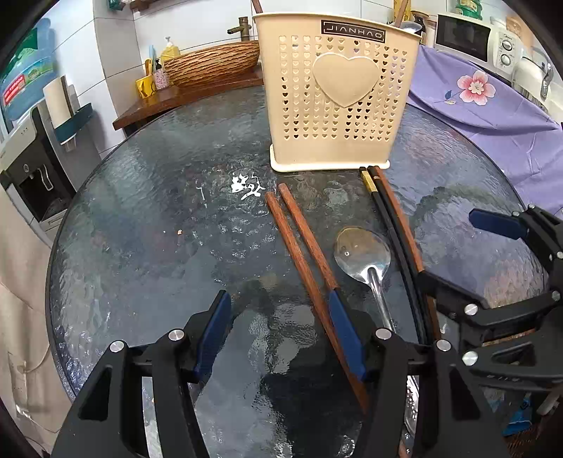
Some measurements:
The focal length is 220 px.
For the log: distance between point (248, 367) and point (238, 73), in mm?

843mm

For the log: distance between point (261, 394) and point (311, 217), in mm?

135mm

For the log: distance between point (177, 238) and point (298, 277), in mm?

106mm

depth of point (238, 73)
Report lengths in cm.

60.6cm

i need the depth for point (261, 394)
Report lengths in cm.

9.6cm

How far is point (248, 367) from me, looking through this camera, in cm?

10.7cm

